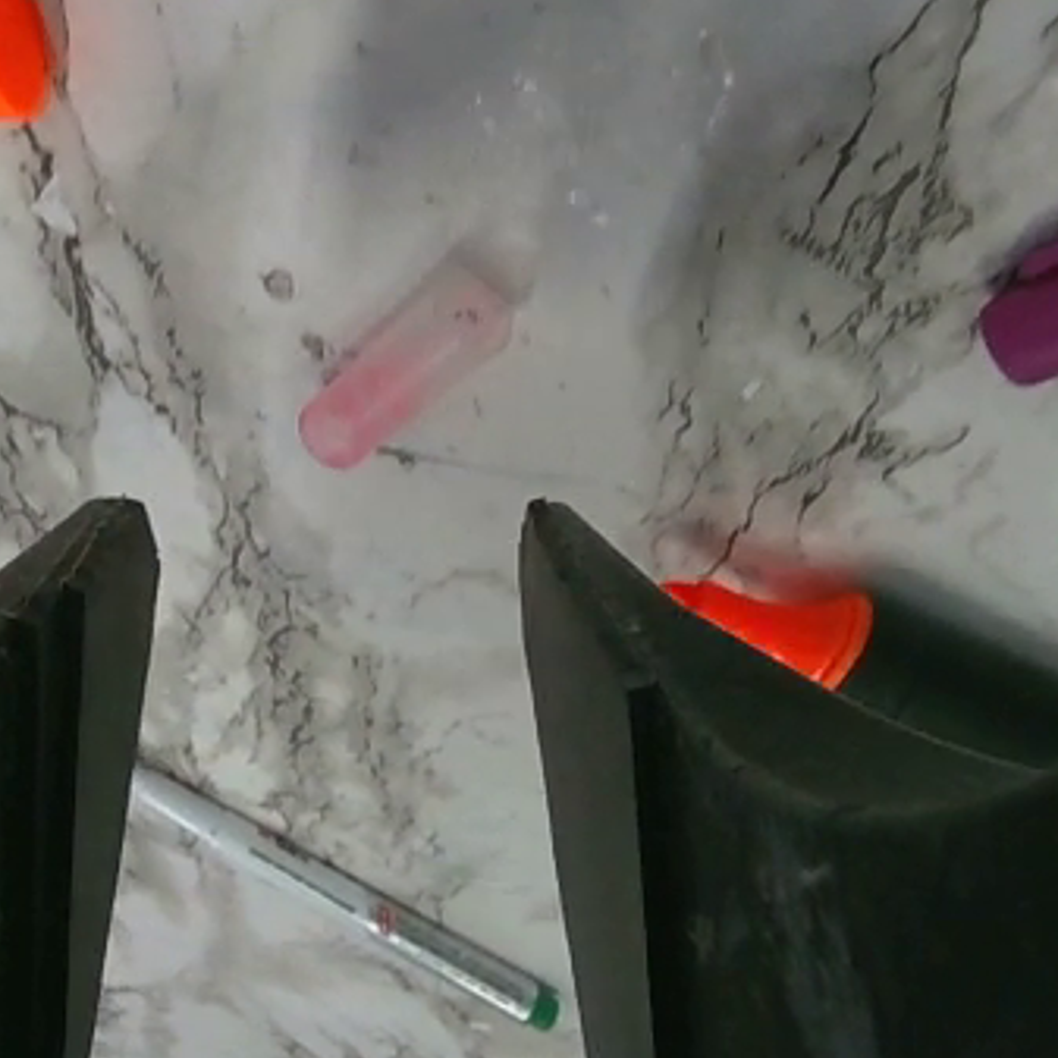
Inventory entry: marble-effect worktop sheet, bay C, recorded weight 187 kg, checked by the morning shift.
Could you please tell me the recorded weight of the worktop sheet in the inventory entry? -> The recorded weight of the worktop sheet is 187 kg.
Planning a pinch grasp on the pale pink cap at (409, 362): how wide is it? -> approx. 1.6 cm
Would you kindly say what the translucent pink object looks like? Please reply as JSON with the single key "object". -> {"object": "small rounded tube-shaped plastic piece, like a cap"}
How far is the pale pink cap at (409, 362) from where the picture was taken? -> approx. 18.4 cm
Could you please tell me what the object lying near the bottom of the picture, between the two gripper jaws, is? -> It is a slim silver-grey pen with a green end.
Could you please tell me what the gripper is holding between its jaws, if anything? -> Nothing at all
